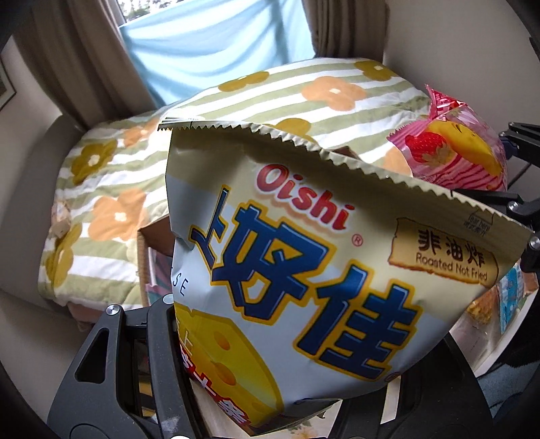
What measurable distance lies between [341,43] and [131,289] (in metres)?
1.63

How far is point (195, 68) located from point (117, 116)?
627mm

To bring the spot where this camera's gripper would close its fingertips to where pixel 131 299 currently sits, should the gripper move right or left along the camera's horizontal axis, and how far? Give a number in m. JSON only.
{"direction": "left", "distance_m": 0.380}

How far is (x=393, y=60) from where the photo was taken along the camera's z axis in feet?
3.07

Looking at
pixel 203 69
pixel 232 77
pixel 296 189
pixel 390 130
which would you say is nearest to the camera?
pixel 296 189

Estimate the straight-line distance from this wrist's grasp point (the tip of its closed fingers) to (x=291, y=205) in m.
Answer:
0.08

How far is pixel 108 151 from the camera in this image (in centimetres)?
77.8

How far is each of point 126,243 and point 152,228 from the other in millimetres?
408

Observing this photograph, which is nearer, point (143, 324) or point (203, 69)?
point (143, 324)

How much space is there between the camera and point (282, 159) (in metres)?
0.06

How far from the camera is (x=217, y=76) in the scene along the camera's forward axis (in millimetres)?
1148

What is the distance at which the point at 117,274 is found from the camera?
17.78 inches

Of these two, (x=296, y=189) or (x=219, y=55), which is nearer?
(x=296, y=189)

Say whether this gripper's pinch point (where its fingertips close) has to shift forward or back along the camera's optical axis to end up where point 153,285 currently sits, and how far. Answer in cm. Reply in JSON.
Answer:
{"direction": "forward", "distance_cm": 8.8}

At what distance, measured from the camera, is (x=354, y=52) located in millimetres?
1036

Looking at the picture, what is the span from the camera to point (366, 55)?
1021 mm

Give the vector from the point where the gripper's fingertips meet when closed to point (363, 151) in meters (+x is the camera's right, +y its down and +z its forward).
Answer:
(0.295, -0.208, 0.472)

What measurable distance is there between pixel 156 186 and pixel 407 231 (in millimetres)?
776

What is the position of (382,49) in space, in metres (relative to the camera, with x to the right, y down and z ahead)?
(0.749, -1.050, 0.946)

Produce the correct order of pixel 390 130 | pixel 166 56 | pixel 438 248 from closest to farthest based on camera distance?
pixel 438 248
pixel 390 130
pixel 166 56

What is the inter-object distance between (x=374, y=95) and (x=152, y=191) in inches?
39.40

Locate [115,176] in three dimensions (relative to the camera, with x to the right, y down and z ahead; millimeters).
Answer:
(-653, -127, 693)

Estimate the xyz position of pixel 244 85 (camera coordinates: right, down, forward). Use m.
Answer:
(-0.128, -0.591, 0.897)

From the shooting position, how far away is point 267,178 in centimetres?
6.5

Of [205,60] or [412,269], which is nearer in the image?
[412,269]

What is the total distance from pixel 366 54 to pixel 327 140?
0.99m

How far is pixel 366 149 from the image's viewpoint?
606 mm
